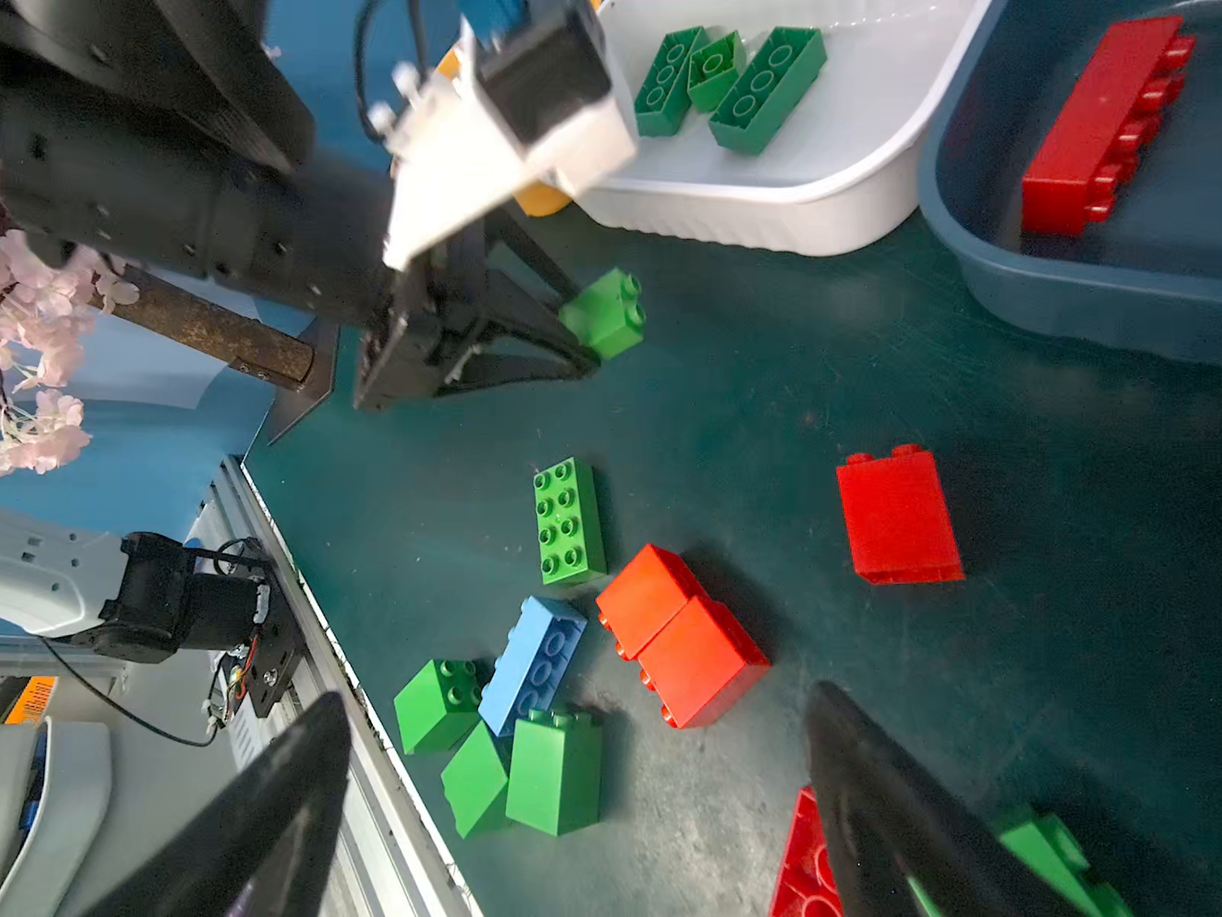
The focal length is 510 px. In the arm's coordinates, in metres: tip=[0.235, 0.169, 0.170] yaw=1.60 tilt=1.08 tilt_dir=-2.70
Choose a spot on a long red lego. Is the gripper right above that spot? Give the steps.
Long red lego: pixel (1108, 122)
Going straight down, the gripper lands at: (796, 709)
Gap right in the picture ~ 0.151 m
Gap up in the picture ~ 0.171 m
Picture right, in the arm's axes = (cos(yaw), sin(yaw)) = (cos(1.60), sin(1.60)) = (-0.029, 1.000)
Picture up, in the arm's axes = (-sin(yaw), cos(yaw)) = (-1.000, -0.029)
Move = gap right * picture right + gap up * picture up = 0.151 * (-0.029, 1.000) + 0.171 * (-1.000, -0.029) = (-0.175, 0.146) m
New position = tip + move = (0.235, 0.169) + (-0.175, 0.146) = (0.060, 0.315) m
Distance to move = sqrt((-0.175)**2 + 0.146**2) = 0.228 m
Lined up (within 0.02 m)? 0.228 >= 0.02, so no
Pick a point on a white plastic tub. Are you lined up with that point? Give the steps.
White plastic tub: pixel (823, 192)
Going straight down, the gripper lands at: (796, 709)
Gap right in the picture ~ 0.063 m
Gap up in the picture ~ 0.174 m
Picture right, in the arm's axes = (cos(yaw), sin(yaw)) = (cos(1.60), sin(1.60)) = (-0.029, 1.000)
Picture up, in the arm's axes = (-sin(yaw), cos(yaw)) = (-1.000, -0.029)
Move = gap right * picture right + gap up * picture up = 0.063 * (-0.029, 1.000) + 0.174 * (-1.000, -0.029) = (-0.176, 0.058) m
New position = tip + move = (0.235, 0.169) + (-0.176, 0.058) = (0.059, 0.227) m
Distance to move = sqrt((-0.176)**2 + 0.058**2) = 0.185 m
Lined up (within 0.02 m)? 0.185 >= 0.02, so no
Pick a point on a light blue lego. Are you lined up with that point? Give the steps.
Light blue lego: pixel (543, 641)
Going straight down, the gripper lands at: (796, 709)
Gap right in the picture ~ -0.113 m
Gap up in the picture ~ 0.029 m
Picture right, in the arm's axes = (cos(yaw), sin(yaw)) = (cos(1.60), sin(1.60)) = (-0.029, 1.000)
Picture up, in the arm's axes = (-sin(yaw), cos(yaw)) = (-1.000, -0.029)
Move = gap right * picture right + gap up * picture up = -0.113 * (-0.029, 1.000) + 0.029 * (-1.000, -0.029) = (-0.026, -0.114) m
New position = tip + move = (0.235, 0.169) + (-0.026, -0.114) = (0.209, 0.055) m
Distance to move = sqrt((-0.026)**2 + (-0.114)**2) = 0.117 m
Lined up (within 0.02 m)? 0.117 >= 0.02, so no
